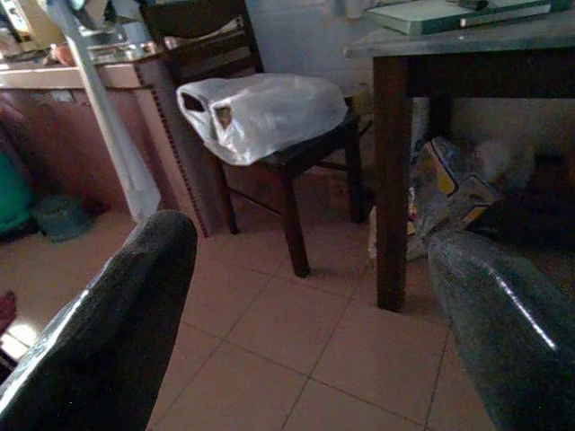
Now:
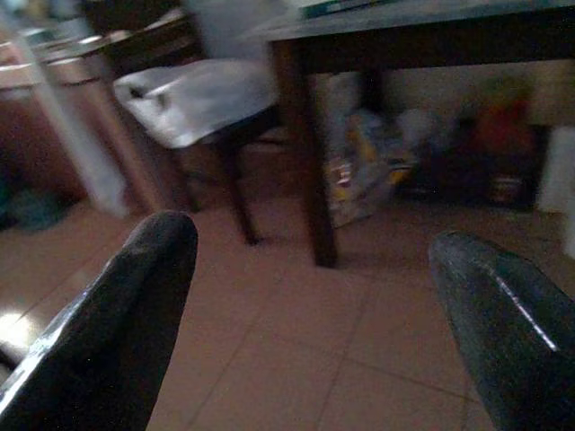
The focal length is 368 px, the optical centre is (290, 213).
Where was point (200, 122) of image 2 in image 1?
[265, 139]
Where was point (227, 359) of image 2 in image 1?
[282, 416]
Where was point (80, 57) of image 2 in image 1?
[132, 62]
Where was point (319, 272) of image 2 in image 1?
[380, 315]
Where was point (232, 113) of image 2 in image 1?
[298, 132]
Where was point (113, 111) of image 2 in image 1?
[163, 121]
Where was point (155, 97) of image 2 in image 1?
[218, 110]
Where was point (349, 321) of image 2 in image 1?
[426, 380]
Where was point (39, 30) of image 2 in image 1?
[92, 32]
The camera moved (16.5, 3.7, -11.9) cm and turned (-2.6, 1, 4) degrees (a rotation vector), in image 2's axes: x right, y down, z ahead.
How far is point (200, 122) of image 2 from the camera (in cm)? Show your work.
In image 1: (265, 139)
Lens distortion: small
Corrected for the turn = (265, 139) rotated by (2.6, -1, -4) degrees = (253, 124)
Parallax in x = 253 - 200 = 53 px
Pixels from centre = 253 - 290 = -37 px
Depth = (focal length * move right - pixels from centre * move ahead) / parallax = (368 * 16.5 - (-37) * (-11.9)) / 53 = (6072 - 440.3) / 53 = 5631.7 / 53 = 106.3 cm
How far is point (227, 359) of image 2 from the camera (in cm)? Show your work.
In image 1: (282, 416)
Lens distortion: small
Corrected for the turn = (282, 416) rotated by (2.6, -1, -4) degrees = (289, 395)
Parallax in x = 289 - 227 = 62 px
Pixels from centre = 289 - 290 = -1 px
Depth = (focal length * move right - pixels from centre * move ahead) / parallax = (368 * 16.5 - (-1) * (-11.9)) / 62 = (6072 - 11.9) / 62 = 6060.1 / 62 = 97.7 cm
